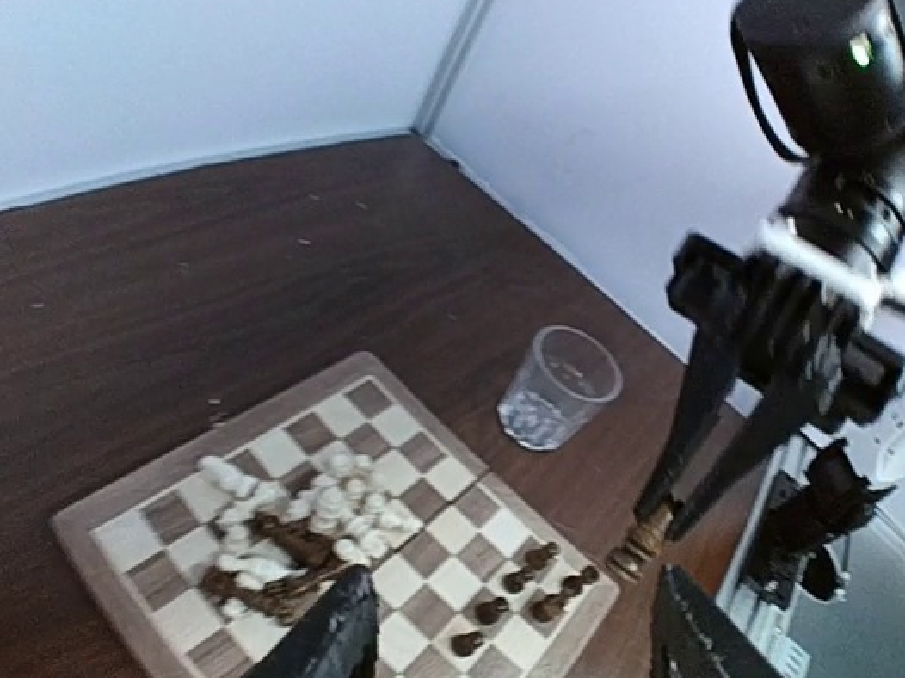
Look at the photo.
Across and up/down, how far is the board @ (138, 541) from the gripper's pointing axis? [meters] The gripper should go 0.225 m to the left and 0.160 m down.
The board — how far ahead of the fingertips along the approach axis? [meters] Roughly 0.126 m.
